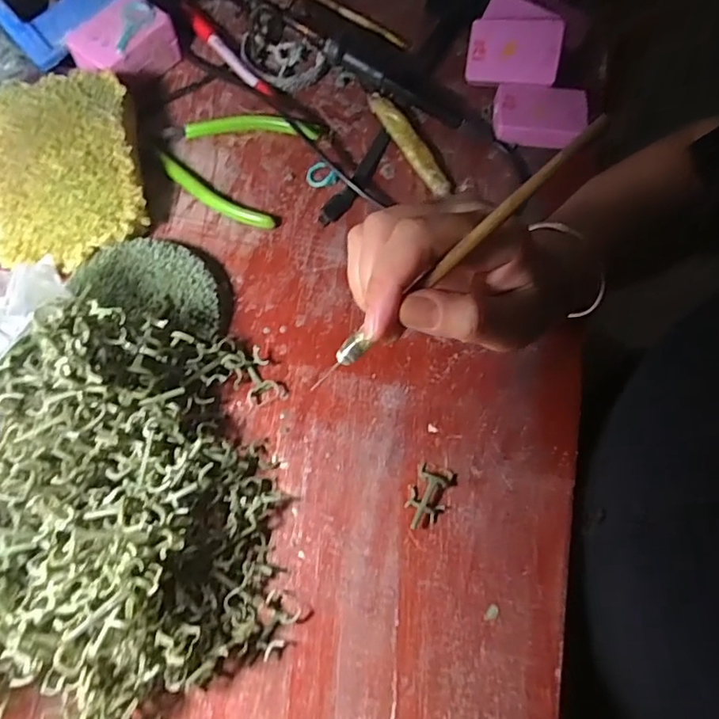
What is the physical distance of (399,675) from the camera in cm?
31.4

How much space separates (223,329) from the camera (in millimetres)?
374

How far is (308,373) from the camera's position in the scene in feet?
1.223

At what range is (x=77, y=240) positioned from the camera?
0.367 metres

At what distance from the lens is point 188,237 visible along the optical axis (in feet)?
1.331

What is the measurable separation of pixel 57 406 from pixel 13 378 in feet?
0.084

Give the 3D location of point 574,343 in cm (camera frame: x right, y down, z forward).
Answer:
(14.6, -1.1, 37.9)

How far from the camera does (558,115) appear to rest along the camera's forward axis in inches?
17.12

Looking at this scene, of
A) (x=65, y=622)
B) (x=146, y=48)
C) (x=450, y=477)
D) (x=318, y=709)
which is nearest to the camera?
(x=65, y=622)

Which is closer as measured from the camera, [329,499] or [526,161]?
[329,499]

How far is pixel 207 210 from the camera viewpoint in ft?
1.349

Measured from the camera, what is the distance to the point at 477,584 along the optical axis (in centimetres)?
33.2

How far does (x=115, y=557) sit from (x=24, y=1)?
46.4 centimetres

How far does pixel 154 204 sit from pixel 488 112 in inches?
10.71

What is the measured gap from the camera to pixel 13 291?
0.278 meters

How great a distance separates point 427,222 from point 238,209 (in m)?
0.217

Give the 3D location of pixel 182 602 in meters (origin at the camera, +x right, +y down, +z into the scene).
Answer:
(-0.098, 0.134, 0.309)

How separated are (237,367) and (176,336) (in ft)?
0.151

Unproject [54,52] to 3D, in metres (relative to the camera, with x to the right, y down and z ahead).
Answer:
(-0.228, -0.229, 0.418)

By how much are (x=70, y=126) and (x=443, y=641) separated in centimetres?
40.2

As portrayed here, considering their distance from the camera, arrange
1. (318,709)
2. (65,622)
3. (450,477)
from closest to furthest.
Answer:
1. (65,622)
2. (318,709)
3. (450,477)

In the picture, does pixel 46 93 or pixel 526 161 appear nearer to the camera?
pixel 46 93
